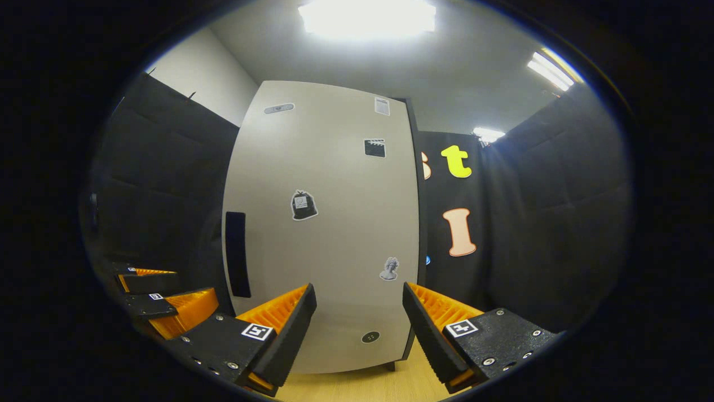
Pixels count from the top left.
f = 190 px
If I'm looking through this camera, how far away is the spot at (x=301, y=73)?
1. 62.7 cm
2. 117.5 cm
1.
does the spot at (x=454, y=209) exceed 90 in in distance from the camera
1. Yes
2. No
2.
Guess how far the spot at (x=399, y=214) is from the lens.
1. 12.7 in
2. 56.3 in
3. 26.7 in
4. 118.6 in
1.
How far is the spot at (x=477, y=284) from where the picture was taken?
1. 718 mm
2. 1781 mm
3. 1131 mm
1.
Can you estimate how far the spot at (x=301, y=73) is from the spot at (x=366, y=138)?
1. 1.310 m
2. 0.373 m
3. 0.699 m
3.
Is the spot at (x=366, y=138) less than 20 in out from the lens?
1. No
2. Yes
2.
